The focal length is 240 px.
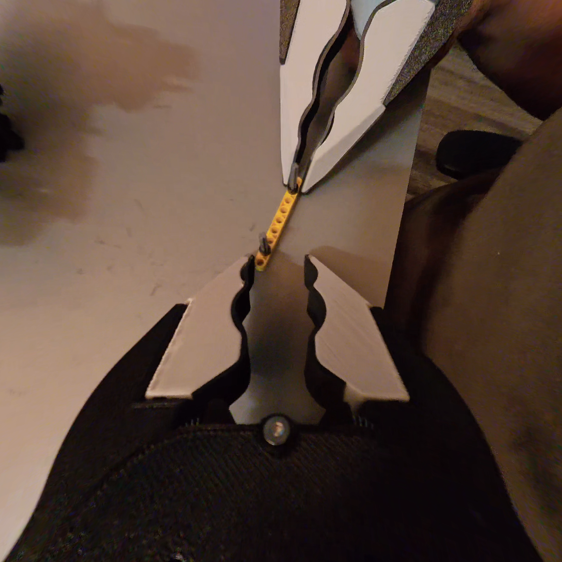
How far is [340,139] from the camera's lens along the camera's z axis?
0.14 m

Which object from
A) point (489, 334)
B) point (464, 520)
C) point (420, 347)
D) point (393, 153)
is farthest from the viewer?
point (393, 153)

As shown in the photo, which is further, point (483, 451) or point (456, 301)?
point (456, 301)

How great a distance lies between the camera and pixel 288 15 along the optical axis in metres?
0.12

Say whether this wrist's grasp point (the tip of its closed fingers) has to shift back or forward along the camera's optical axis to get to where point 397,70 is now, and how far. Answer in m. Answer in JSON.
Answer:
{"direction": "back", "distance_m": 0.031}

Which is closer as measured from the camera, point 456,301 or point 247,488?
point 247,488

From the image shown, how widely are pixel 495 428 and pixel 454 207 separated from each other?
148 mm

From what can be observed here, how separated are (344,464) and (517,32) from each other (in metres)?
0.32

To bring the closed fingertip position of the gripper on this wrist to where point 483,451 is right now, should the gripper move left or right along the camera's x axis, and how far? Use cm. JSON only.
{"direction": "right", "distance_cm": 4.5}

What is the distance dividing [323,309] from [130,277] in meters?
0.12

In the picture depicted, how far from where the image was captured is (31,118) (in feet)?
0.53

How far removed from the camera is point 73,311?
136 millimetres

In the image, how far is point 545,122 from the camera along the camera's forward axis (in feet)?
0.51

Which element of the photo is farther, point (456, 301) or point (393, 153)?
point (393, 153)

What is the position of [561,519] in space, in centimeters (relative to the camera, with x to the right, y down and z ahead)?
(11.8, 10.0, 9.9)

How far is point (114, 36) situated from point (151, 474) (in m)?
0.29

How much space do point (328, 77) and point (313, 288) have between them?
20.3 cm

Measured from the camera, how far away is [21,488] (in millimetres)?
114

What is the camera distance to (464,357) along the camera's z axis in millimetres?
135

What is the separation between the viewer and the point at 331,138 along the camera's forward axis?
5.56 inches

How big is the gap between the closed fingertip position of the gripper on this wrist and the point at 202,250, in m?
0.05

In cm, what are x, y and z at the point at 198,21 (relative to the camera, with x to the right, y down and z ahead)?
(-7.0, -22.0, 20.0)

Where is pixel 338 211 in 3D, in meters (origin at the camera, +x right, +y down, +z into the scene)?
(0.042, -0.051, 0.173)

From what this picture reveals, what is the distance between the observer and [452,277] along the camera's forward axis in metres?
0.15

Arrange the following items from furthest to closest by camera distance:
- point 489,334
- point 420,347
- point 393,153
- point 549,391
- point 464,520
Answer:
point 393,153
point 420,347
point 489,334
point 549,391
point 464,520

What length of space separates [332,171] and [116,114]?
16.2 centimetres

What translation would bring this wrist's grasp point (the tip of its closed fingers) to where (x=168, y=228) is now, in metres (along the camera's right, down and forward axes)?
(-0.074, -0.020, 0.002)
